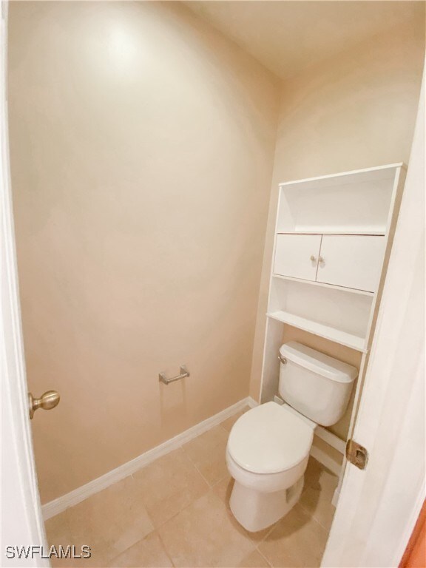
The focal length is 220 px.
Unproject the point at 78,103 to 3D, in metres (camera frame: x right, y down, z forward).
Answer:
(-0.55, -0.74, 0.92)

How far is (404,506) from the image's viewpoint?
0.42m

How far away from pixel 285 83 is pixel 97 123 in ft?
4.25

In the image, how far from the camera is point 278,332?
64.2 inches

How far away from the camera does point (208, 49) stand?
1.20 m

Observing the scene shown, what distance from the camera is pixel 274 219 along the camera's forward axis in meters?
1.64

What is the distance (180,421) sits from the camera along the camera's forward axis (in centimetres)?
157

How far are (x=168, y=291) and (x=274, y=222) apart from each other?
3.02ft

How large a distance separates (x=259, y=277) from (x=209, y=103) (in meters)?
1.15

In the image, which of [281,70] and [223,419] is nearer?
[281,70]

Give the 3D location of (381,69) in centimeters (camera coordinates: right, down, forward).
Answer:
(84, -107, 112)

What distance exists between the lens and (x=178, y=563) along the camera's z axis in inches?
40.1

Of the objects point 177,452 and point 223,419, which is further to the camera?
point 223,419

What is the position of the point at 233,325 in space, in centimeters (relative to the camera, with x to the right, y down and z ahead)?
(15, 31, 168)

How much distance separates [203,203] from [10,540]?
135 centimetres

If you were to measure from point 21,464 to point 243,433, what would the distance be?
108 centimetres

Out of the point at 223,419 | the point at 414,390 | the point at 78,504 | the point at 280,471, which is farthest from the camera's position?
the point at 223,419

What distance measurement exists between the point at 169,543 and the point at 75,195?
1.68 meters

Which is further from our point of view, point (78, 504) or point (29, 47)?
point (78, 504)

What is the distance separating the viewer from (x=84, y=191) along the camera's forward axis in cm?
99

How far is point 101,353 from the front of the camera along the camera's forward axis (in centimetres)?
117

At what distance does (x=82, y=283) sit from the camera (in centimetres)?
105

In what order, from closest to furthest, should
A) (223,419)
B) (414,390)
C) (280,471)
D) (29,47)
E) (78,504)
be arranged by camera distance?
(414,390) < (29,47) < (280,471) < (78,504) < (223,419)
